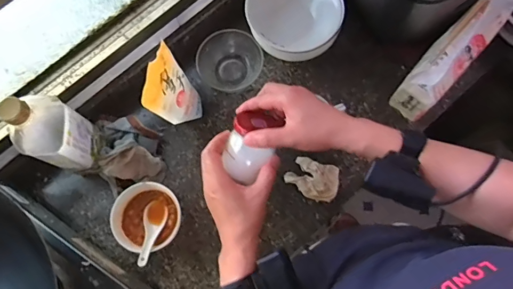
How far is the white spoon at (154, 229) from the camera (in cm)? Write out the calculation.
Edges: (153, 200), (145, 266)
Real size across the view ≈ 11.2 cm
Size in pixels = √((153 - 145)² + (266 - 200)²) = 66 px
Focal length ≈ 410 px
Distance = focal length · real size / size in pixels = 410 · 11.2 / 66 = 69.6 cm
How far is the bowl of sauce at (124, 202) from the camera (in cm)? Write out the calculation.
Edges: (109, 217), (181, 217)
Real size across the view ≈ 12.5 cm
Size in pixels = 181 - 109 = 72 px
Distance = focal length · real size / size in pixels = 410 · 12.5 / 72 = 71.2 cm
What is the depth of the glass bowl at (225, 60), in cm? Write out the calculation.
Edges: (195, 60), (264, 60)
Real size across the view ≈ 13.2 cm
Size in pixels = 264 - 195 = 69 px
Distance = focal length · real size / size in pixels = 410 · 13.2 / 69 = 78.4 cm
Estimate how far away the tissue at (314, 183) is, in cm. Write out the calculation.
Edges: (283, 175), (337, 192)
Real size across the view ≈ 10.3 cm
Size in pixels = √((337 - 283)² + (192 - 175)²) = 57 px
Distance = focal length · real size / size in pixels = 410 · 10.3 / 57 = 74.1 cm
